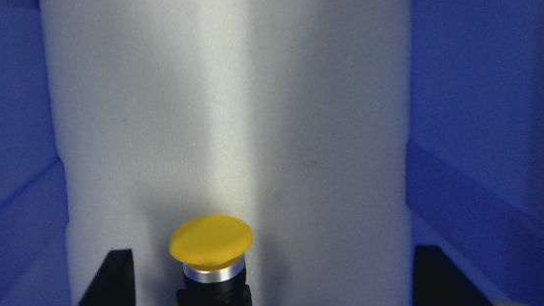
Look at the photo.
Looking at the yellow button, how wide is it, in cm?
3.8
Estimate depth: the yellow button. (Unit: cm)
21.2
